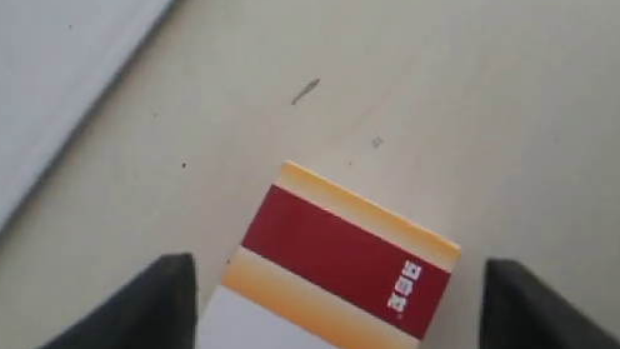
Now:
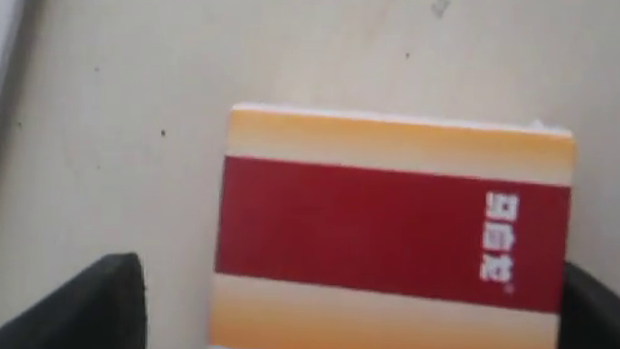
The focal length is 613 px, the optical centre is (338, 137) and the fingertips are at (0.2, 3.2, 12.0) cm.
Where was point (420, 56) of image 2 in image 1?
[358, 166]
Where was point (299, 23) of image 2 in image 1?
[291, 125]
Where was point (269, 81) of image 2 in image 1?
[265, 154]
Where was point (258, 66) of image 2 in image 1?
[259, 143]
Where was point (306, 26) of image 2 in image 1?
[295, 129]
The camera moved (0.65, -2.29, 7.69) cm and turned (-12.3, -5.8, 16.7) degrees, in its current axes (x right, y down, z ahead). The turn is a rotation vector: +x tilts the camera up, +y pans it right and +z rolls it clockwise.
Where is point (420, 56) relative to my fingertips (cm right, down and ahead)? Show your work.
In image 1: (358, 166)
Lens distortion: small
Without the rotation = (358, 166) rotated by (12.3, 5.8, -16.7) degrees = (409, 18)
Disparity in y = 18 - 56 = -38 px
Pixels from centre = 18 - 137 = -119 px
Depth = (focal length * move down - pixels from centre * move ahead) / disparity = (613 * (-2.29) - (-119) * 7.69) / (-38) = (-1403.77 - (-915.11)) / (-38) = -488.66 / (-38) = 12.9 cm
Right of the camera = (x - centre x) * depth / focal length = (420 - 338) * 12.9 / 613 = 1.7 cm
Down from the camera = (y - centre y) * depth / focal length = (56 - 137) * 12.9 / 613 = -1.7 cm
Offset = (right, down, depth) - fingertips = (1.7, -1.7, 12.9) - (0.2, 3.2, 12.0) = (1.5, -4.9, 0.9) cm
If I closed now, would that point be between the fingertips? no
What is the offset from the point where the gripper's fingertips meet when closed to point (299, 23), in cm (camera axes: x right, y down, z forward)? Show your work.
In image 1: (291, 125)
Lens distortion: small
Without the rotation = (291, 125) rotated by (12.3, 5.8, -16.7) degrees = (331, -2)
Disparity in x = 331 - 299 = 32 px
Pixels from centre = 331 - 338 = -7 px
Depth = (focal length * move right - pixels from centre * move ahead) / disparity = (613 * 0.65 - (-7) * 7.69) / 32 = (398.45 - (-53.83)) / 32 = 452.28 / 32 = 14.1 cm
Right of the camera = (x - centre x) * depth / focal length = (299 - 338) * 14.1 / 613 = -0.9 cm
Down from the camera = (y - centre y) * depth / focal length = (23 - 137) * 14.1 / 613 = -2.6 cm
Offset = (right, down, depth) - fingertips = (-0.9, -2.6, 14.1) - (0.2, 3.2, 12.0) = (-1.1, -5.8, 2.1) cm
If I closed now, would that point be between the fingertips? no
